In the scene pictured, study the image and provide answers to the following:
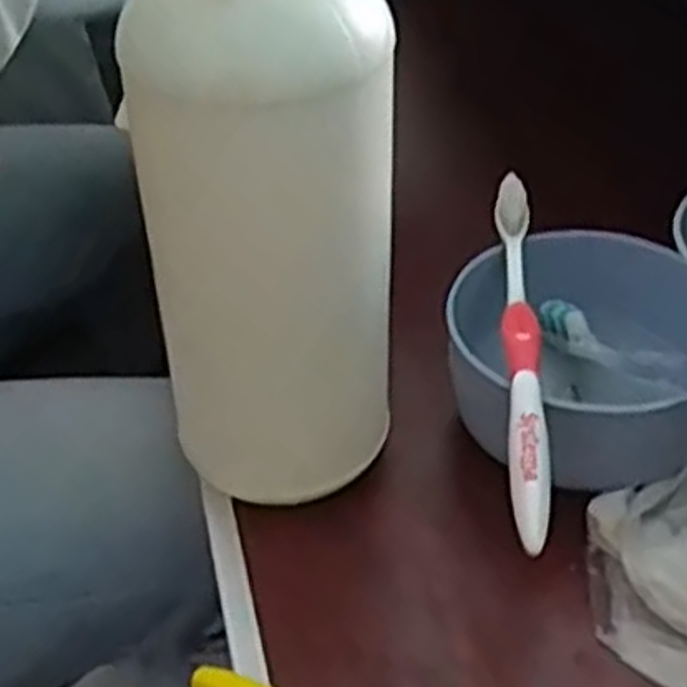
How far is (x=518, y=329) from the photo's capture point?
1.264 feet

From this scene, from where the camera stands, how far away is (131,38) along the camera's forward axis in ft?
0.989

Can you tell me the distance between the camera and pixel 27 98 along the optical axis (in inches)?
28.00

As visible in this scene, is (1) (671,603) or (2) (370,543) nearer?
(1) (671,603)

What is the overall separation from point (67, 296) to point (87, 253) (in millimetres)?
36

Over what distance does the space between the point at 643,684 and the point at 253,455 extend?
6.27 inches

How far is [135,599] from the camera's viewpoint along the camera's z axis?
530 mm

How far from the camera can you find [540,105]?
680mm

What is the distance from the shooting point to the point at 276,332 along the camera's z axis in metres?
0.374

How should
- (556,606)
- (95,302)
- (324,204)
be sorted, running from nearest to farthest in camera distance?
(324,204) → (556,606) → (95,302)

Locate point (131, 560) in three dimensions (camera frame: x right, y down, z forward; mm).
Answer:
(-105, 107, 522)

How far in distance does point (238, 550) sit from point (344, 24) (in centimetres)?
20.3

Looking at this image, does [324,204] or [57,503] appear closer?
[324,204]

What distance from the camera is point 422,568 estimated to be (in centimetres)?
39.4

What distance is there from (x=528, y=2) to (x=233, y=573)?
0.432 metres

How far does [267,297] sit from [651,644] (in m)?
0.176

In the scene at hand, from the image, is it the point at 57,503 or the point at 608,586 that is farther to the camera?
the point at 57,503

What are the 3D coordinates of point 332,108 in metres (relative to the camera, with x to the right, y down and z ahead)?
(-0.003, -0.070, 0.308)

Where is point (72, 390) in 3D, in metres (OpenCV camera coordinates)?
(-0.134, 0.023, 0.514)

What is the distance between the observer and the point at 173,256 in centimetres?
35.6

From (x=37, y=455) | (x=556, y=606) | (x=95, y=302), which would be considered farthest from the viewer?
(x=95, y=302)

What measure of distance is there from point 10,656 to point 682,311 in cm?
35.2

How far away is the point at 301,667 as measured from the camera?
362mm
